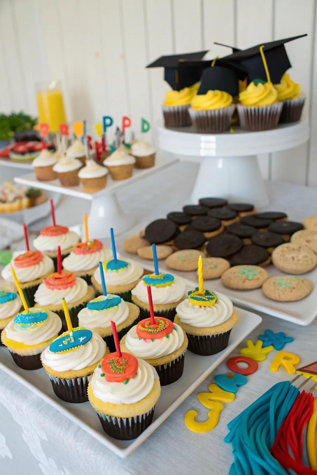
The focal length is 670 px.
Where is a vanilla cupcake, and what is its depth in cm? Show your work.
Pixel: (124, 395)
Edges: (122, 352), (126, 439)
Size in the image = sqrt((126 - 122)^2 + (439 - 352)^2) = 87 px
True size ≈ 8.7 cm
Distance = focal length * true size / size in the image = 670 * 8.7 / 87 = 67.0 cm
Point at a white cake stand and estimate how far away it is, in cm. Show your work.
Pixel: (231, 158)
Edges: (160, 147), (308, 137)
Size in the image = sqrt((308 - 160)^2 + (147 - 137)^2) = 148 px
True size ≈ 23.9 cm
Distance = focal length * true size / size in the image = 670 * 23.9 / 148 = 108.2 cm
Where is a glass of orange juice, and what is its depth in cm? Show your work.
Pixel: (50, 104)
Edges: (47, 81), (55, 131)
Size in the image = sqrt((55 - 47)^2 + (131 - 81)^2) = 51 px
True size ≈ 12.4 cm
Distance = focal length * true size / size in the image = 670 * 12.4 / 51 = 162.9 cm
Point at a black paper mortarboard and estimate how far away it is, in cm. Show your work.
Pixel: (271, 57)
Edges: (223, 59), (306, 35)
Size in the image = sqrt((306 - 223)^2 + (59 - 35)^2) = 86 px
True size ≈ 13.0 cm
Distance = focal length * true size / size in the image = 670 * 13.0 / 86 = 101.3 cm
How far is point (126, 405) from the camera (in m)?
0.66
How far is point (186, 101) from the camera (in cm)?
111.3
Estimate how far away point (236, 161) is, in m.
1.13
